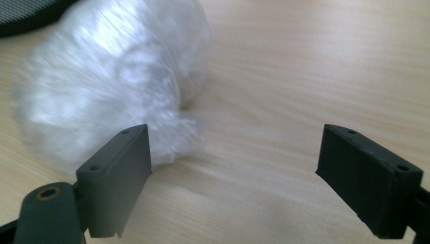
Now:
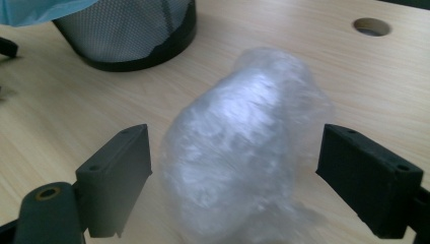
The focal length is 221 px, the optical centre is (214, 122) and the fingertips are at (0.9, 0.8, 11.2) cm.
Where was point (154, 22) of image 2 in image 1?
out of view
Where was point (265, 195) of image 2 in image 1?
[139, 108]
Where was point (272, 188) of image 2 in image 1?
[146, 100]
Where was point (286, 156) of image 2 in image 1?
[155, 64]
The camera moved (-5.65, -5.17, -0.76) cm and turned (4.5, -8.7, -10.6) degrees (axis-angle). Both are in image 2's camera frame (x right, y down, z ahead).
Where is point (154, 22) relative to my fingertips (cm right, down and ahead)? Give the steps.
Match in image 1: out of view, so can't triangulate
Depth by eye ~ 26.2 cm
Right of the camera = (x - centre x) * depth / focal length = (154 - 214) * 26.2 / 221 = -7.1 cm
Down from the camera = (y - centre y) * depth / focal length = (22 - 122) * 26.2 / 221 = -11.9 cm
From the fingertips = (right, down, depth) - fingertips = (-7.1, -11.9, 26.2) - (0.9, 0.8, 11.2) = (-8.0, -12.7, 15.0) cm
Would closing now pinch that exact spot? no
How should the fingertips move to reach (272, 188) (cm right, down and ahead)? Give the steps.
Match in image 1: (146, 100)
Lens distortion: small
With the camera's turn undone = (146, 100) rotated by (-4.5, 8.7, 10.6) degrees = (185, 109)
Disparity in x = 185 - 272 = -87 px
Pixels from centre = 185 - 214 = -29 px
Depth = (focal length * move right - pixels from centre * move ahead) / disparity = (221 * (-5.65) - (-29) * (-0.76)) / (-87) = (-1248.65 - 22.04) / (-87) = -1270.69 / (-87) = 14.6 cm
Right of the camera = (x - centre x) * depth / focal length = (272 - 214) * 14.6 / 221 = 3.8 cm
Down from the camera = (y - centre y) * depth / focal length = (188 - 122) * 14.6 / 221 = 4.4 cm
From the fingertips = (right, down, depth) - fingertips = (3.8, 4.4, 14.6) - (0.9, 0.8, 11.2) = (2.9, 3.6, 3.4) cm
Would closing now pinch that exact spot? no
